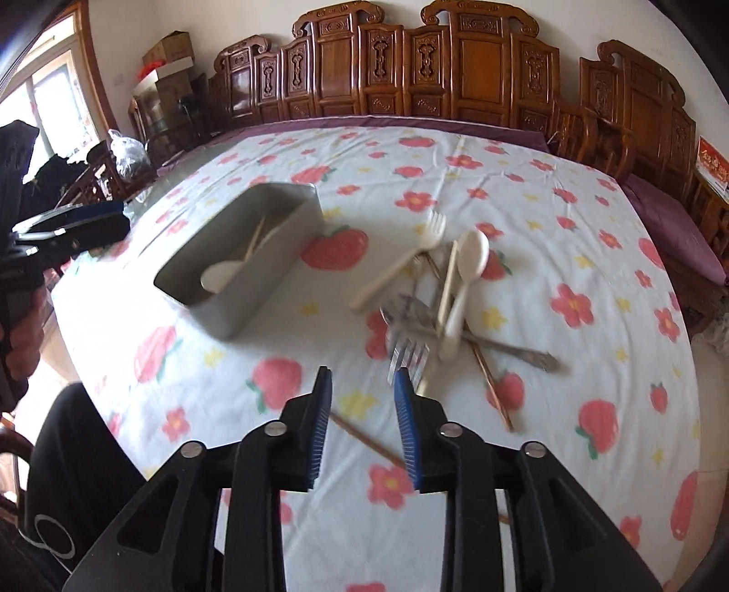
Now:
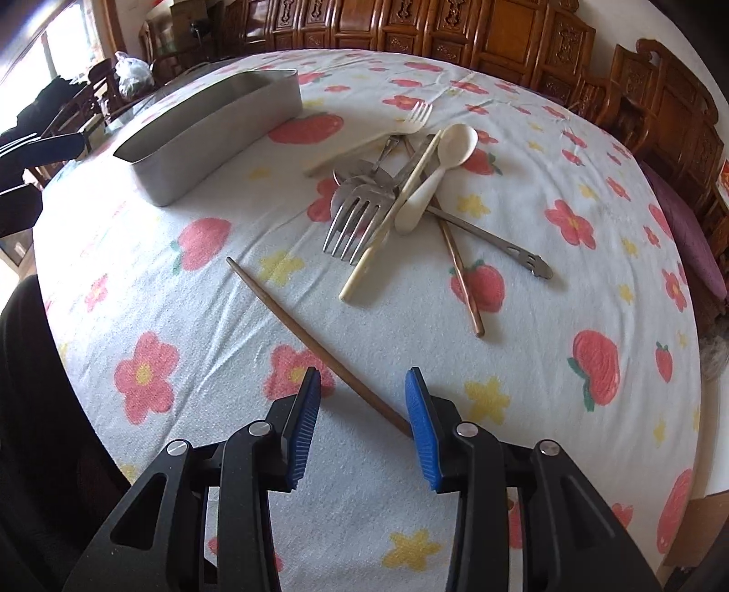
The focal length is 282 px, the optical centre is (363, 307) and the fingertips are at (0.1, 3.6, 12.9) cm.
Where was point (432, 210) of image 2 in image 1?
[465, 335]
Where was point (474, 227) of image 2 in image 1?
[497, 342]
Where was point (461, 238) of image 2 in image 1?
[488, 354]
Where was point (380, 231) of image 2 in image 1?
[429, 364]
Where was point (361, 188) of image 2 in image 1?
[409, 328]
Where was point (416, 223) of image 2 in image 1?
[455, 353]
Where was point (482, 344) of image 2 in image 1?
[512, 437]
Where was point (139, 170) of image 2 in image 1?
[195, 313]
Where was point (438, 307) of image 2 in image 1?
[479, 417]
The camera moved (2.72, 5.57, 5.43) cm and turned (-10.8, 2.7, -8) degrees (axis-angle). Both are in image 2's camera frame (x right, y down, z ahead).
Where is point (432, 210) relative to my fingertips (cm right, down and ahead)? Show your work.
Same point in image 1: (465, 335)
Lens distortion: too large to triangulate
Depth ~ 17.3 cm
Right of the camera ~ 4.6 cm
Down from the camera ~ -6.4 cm
Offset = (right, down, depth) - fingertips = (4.6, -6.4, 17.3) - (0.1, 3.6, 12.9) = (4.5, -10.0, 4.4) cm
Between the fingers? no
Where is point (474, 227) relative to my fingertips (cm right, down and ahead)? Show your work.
Same point in image 1: (497, 342)
Lens distortion: too large to triangulate
Depth ~ 16.6 cm
Right of the camera ~ 7.2 cm
Down from the camera ~ -5.2 cm
Offset = (right, down, depth) - fingertips = (7.2, -5.2, 16.6) - (0.1, 3.6, 12.9) = (7.1, -8.8, 3.7) cm
Between the fingers? no
